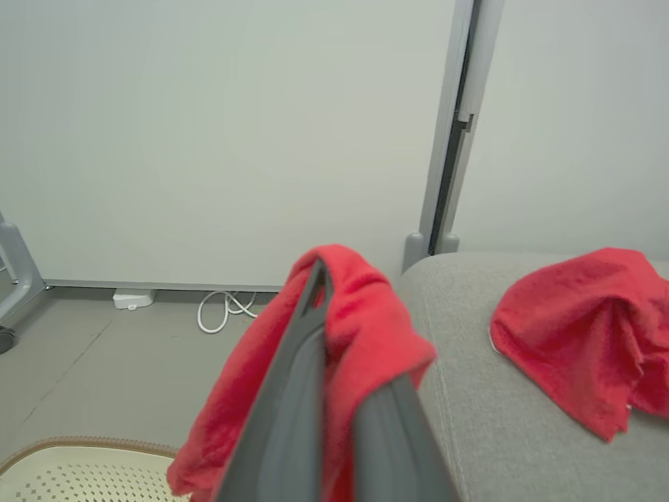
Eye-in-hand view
the spot at column 601, row 298 depth from viewpoint ... 22.6 cm.
range the spot at column 234, row 279 to the spot at column 194, row 288 ... 10.8 cm.
Euclidean distance the spot at column 516, row 60 to the spot at column 359, row 189 ... 35.7 cm.
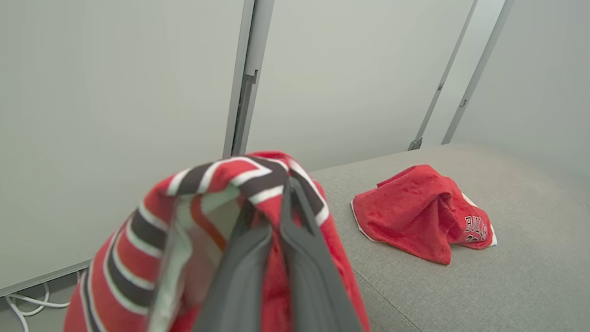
the cushion at pixel column 516, row 304 depth from viewpoint ... 41.2 cm.
range the cushion at pixel column 516, row 304 to the spot at column 477, row 321 ... 7.7 cm.
Euclidean distance the spot at column 2, row 222 to the spot at column 35, row 233 ... 5.9 cm.
